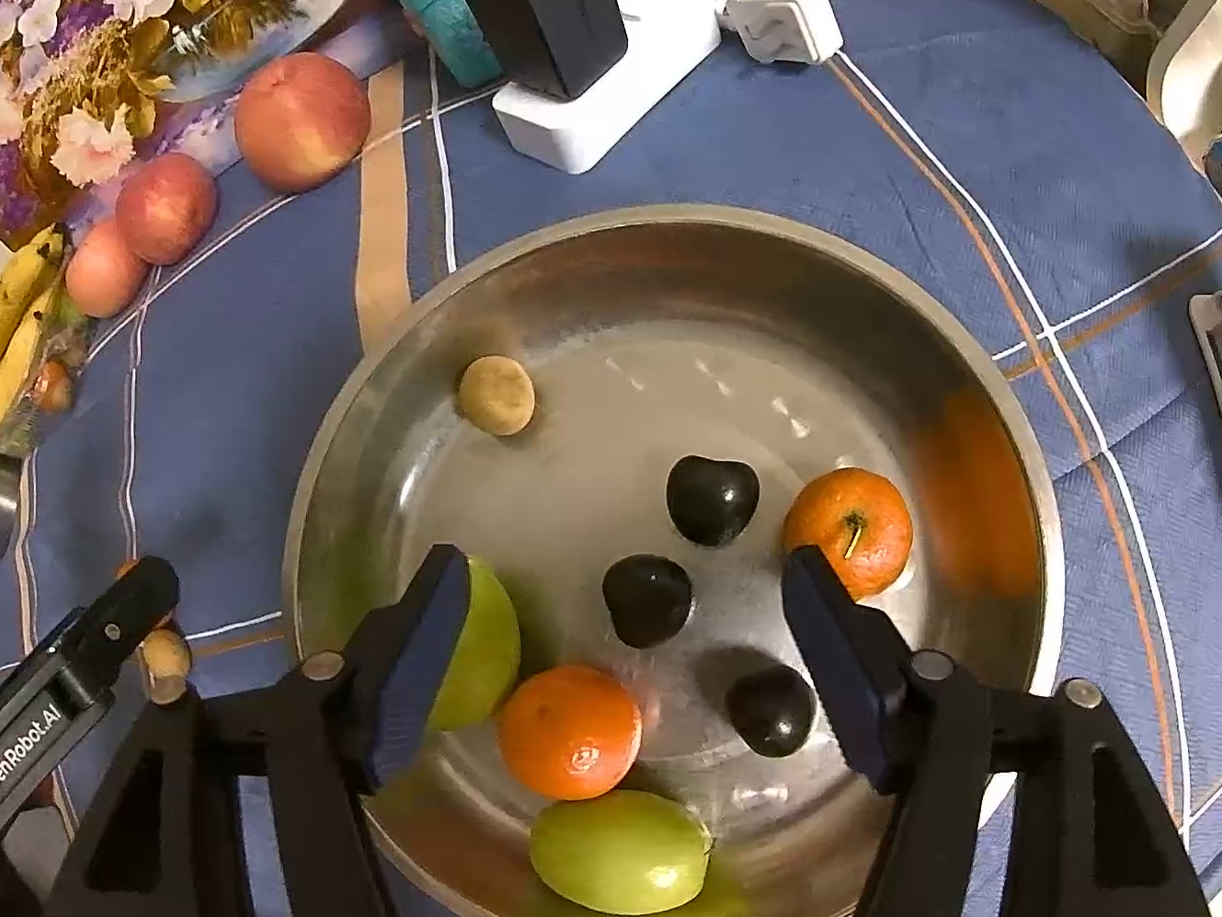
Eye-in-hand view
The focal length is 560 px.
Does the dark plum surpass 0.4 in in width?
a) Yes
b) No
a)
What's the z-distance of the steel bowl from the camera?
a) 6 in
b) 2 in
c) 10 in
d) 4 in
a)
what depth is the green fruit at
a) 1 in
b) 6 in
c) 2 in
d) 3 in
b)
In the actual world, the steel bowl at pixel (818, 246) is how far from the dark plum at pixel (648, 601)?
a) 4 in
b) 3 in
a)
